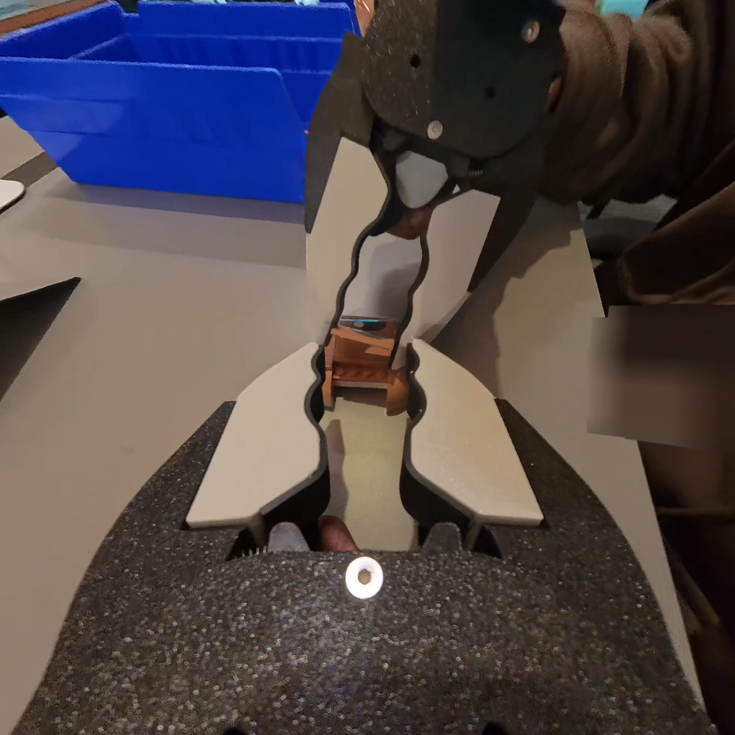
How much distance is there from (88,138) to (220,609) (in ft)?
1.37

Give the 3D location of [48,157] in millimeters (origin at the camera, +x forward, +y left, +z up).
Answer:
(369, 383, 251)

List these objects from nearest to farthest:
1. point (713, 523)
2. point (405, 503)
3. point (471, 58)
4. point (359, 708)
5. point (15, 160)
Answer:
point (359, 708), point (405, 503), point (471, 58), point (713, 523), point (15, 160)

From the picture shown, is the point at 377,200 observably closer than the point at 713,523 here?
Yes

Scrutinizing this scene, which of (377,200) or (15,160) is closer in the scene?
(377,200)

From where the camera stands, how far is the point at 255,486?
6.8 cm

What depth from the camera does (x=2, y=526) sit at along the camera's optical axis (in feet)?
0.51

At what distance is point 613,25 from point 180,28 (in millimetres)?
447

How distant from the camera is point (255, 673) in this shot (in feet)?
0.13

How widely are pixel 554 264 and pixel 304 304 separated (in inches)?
8.05

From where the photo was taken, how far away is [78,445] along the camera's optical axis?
17.6 centimetres

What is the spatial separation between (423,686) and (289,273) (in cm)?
25.3

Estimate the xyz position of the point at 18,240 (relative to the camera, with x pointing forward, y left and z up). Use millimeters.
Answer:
(282, 319, 116)

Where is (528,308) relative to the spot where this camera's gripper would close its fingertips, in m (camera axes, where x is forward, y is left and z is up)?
(0.083, -0.120, 0.034)

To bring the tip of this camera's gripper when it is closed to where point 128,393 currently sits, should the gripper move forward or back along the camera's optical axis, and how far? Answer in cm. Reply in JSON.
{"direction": "forward", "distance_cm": 5.0}

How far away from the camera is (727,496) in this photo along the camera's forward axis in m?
0.16

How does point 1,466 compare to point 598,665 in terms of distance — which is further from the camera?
point 1,466

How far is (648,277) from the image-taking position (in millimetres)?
239

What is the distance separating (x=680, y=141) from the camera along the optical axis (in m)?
0.23

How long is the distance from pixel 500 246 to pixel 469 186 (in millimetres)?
29

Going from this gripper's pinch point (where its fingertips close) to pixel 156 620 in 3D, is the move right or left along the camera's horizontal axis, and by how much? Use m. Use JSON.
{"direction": "left", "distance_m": 0.030}

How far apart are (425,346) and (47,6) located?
2231 millimetres

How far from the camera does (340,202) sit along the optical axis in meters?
0.14

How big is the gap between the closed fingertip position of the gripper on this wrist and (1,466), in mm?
213

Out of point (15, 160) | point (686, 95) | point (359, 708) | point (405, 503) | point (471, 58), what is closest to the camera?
point (359, 708)

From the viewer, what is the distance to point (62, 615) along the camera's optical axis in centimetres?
13.5

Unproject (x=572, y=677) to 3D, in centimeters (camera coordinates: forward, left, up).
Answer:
(4.0, -2.7, -4.0)
